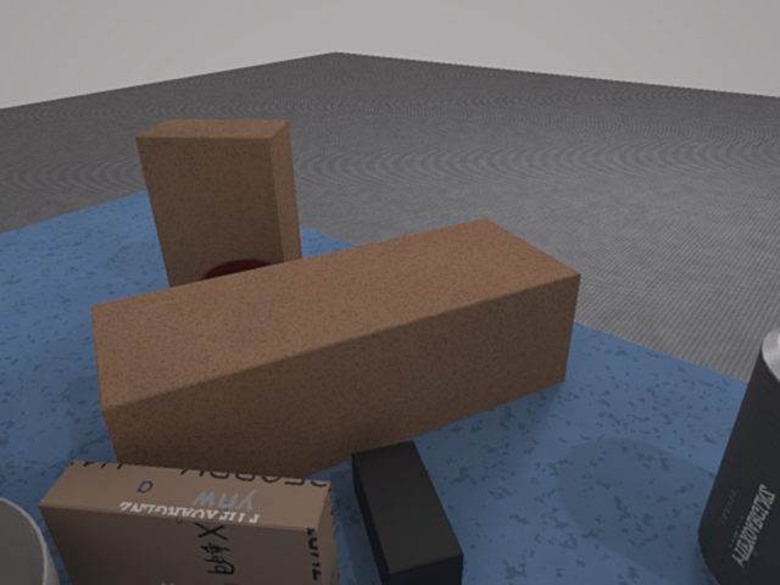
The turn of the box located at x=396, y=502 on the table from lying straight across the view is 74 degrees.
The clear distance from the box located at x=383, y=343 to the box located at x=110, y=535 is 11 millimeters.
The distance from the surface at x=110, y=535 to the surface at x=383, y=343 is 140 millimeters.
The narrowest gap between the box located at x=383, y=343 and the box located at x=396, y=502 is 18 millimeters.
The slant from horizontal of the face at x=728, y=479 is 90 degrees.
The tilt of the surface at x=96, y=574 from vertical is 0 degrees.
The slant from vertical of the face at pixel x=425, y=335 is 0 degrees.
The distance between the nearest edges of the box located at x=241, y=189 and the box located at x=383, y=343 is 70 millimeters.
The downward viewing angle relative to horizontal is 29 degrees.
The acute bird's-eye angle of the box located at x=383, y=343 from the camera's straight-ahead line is 64 degrees.
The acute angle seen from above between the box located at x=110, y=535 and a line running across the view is 7 degrees.
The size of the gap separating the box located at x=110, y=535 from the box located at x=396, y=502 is 17 millimeters.
